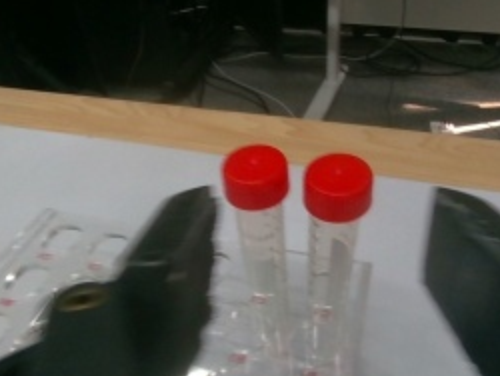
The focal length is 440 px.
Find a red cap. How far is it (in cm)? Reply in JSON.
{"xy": [339, 175], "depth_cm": 12.8}
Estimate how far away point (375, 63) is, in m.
1.841
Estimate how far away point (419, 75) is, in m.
1.738
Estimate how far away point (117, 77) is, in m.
1.535
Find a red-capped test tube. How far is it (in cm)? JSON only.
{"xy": [255, 181], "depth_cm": 12.8}
